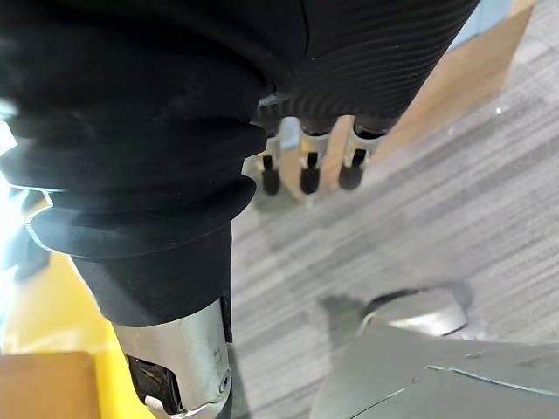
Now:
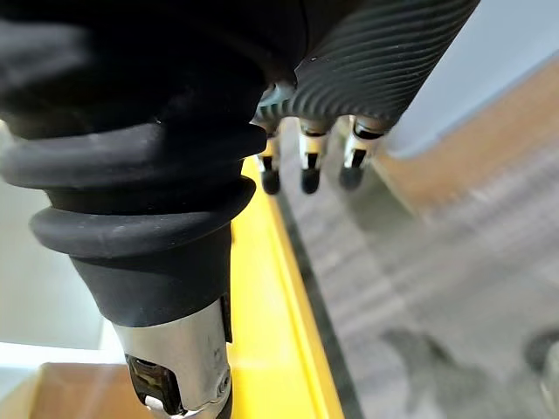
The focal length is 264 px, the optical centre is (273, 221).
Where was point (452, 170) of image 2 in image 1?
[334, 166]
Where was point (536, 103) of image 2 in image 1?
hidden
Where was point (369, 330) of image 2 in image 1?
[260, 306]
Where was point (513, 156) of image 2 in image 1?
[381, 158]
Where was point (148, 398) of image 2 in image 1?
on the gripper
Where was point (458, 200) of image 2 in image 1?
[339, 192]
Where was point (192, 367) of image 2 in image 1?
on the gripper
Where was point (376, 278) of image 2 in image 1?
[269, 259]
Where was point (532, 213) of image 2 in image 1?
[388, 207]
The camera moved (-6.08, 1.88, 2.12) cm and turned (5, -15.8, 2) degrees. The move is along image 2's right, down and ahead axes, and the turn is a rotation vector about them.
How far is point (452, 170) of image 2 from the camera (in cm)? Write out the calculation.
In image 1: (334, 166)
Lens distortion: small
Without the rotation = (334, 166) rotated by (-5, 15.8, -2) degrees = (415, 182)
Parallax in x = 415 − 452 = -37 px
Pixels from centre = 415 − 273 = 142 px
Depth = (focal length × move right − pixels from centre × move ahead) / parallax = (264 × (-6.08) − 142 × 2.12) / (-37) = (-1605.12 − 301.04) / (-37) = -1906.16 / (-37) = 51.5 cm
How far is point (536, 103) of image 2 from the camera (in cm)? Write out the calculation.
In image 1: hidden, so can't triangulate
Estimated depth ≈ 42.5 cm
